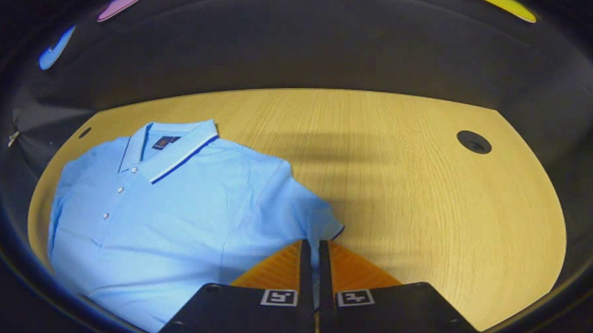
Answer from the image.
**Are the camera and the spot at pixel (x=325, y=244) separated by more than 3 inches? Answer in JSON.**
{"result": true}

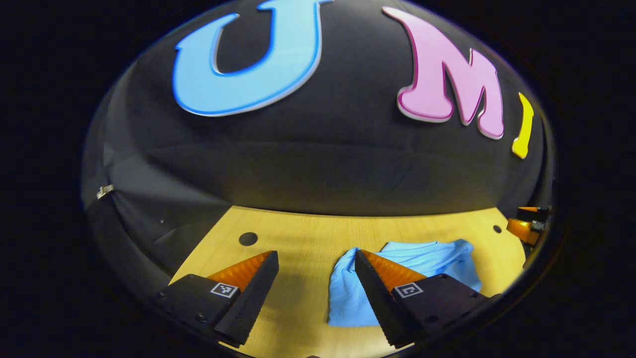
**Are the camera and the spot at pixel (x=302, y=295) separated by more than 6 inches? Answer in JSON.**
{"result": true}

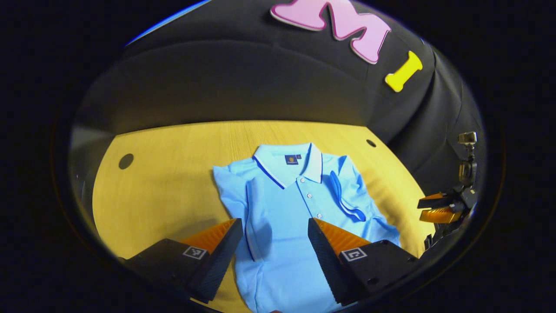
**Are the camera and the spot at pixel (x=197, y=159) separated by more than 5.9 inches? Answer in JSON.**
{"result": true}

